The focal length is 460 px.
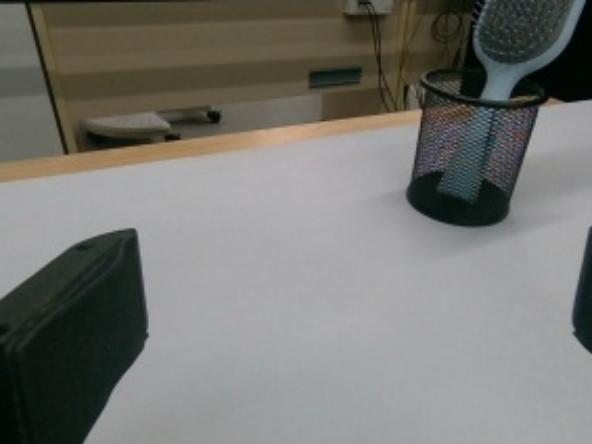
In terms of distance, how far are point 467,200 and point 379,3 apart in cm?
139.0

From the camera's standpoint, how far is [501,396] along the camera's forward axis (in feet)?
0.70

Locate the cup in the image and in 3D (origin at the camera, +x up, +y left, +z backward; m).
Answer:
[471, 145], at (0.053, -0.122, -0.309)

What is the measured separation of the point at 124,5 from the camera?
1243 millimetres

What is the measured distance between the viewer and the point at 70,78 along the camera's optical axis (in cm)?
128.7

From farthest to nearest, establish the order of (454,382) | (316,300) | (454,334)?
(316,300), (454,334), (454,382)

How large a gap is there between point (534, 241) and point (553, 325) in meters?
0.09

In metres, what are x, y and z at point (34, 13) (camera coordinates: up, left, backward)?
(0.533, 0.668, -1.170)

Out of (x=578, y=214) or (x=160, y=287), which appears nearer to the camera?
(x=160, y=287)

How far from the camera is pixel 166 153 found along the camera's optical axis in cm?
49.5

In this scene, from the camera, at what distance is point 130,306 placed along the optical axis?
0.09m

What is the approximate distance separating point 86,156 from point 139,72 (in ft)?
3.25

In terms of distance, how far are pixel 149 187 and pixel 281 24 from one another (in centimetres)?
121.6

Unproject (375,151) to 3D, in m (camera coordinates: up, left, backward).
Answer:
(0.071, -0.081, -0.457)

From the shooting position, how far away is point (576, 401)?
8.30 inches

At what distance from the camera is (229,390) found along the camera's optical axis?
21.4 centimetres

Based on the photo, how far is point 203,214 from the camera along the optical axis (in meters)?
0.35
